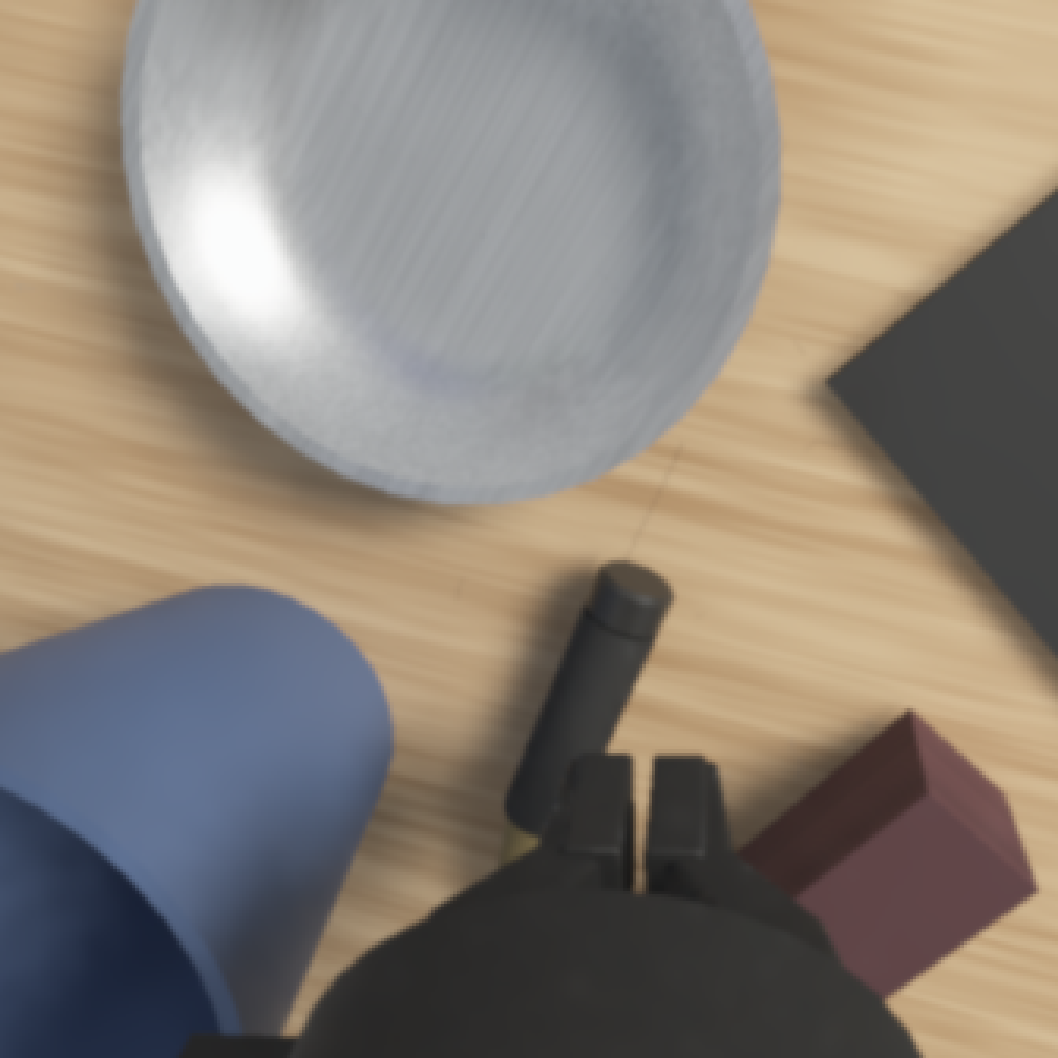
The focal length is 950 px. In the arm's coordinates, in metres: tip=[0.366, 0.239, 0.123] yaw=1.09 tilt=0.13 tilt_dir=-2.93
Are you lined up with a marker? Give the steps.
Marker: pixel (587, 691)
Where the gripper would land: (677, 686)
Offset right in the picture ≈ -0.014 m
Offset up in the picture ≈ 0.006 m
Picture right, in the arm's axes = (cos(yaw), sin(yaw)) = (cos(1.09), sin(1.09)) = (0.462, 0.887)
Picture up, in the arm's axes = (-sin(yaw), cos(yaw)) = (-0.887, 0.462)
Move = offset right * picture right + offset up * picture up = -0.014 * (0.462, 0.887) + 0.006 * (-0.887, 0.462) = (-0.012, -0.010) m
New position = tip + move = (0.366, 0.239) + (-0.012, -0.010) = (0.354, 0.229) m
Length of the move = sqrt((-0.012)^2 + (-0.010)^2) = 0.016 m
Lined up (within 0.02 m)? 0.016 < 0.02, so yes
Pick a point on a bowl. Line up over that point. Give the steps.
Bowl: pixel (451, 136)
Where the gripper would land: (677, 686)
Offset right in the picture ≈ -0.037 m
Offset up in the picture ≈ 0.099 m
Picture right, in the arm's axes = (cos(yaw), sin(yaw)) = (cos(1.09), sin(1.09)) = (0.462, 0.887)
Picture up, in the arm's axes = (-sin(yaw), cos(yaw)) = (-0.887, 0.462)
Move = offset right * picture right + offset up * picture up = -0.037 * (0.462, 0.887) + 0.099 * (-0.887, 0.462) = (-0.105, 0.013) m
New position = tip + move = (0.366, 0.239) + (-0.105, 0.013) = (0.261, 0.252) m
Length of the move = sqrt((-0.105)^2 + 0.013^2) = 0.106 m
Lined up before moving (within 0.02 m)? 0.106 >= 0.02, so no
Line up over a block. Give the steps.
Block: pixel (898, 854)
Where the gripper would land: (677, 686)
Offset right in the picture ≈ 0.040 m
Offset up in the picture ≈ -0.013 m
Picture right, in the arm's axes = (cos(yaw), sin(yaw)) = (cos(1.09), sin(1.09)) = (0.462, 0.887)
Picture up, in the arm's axes = (-sin(yaw), cos(yaw)) = (-0.887, 0.462)
Move = offset right * picture right + offset up * picture up = 0.040 * (0.462, 0.887) + (-0.013) * (-0.887, 0.462) = (0.030, 0.029) m
New position = tip + move = (0.366, 0.239) + (0.030, 0.029) = (0.396, 0.268) m
Length of the move = sqrt(0.030^2 + 0.029^2) = 0.042 m
Lined up before moving (within 0.02 m)? 0.042 >= 0.02, so no
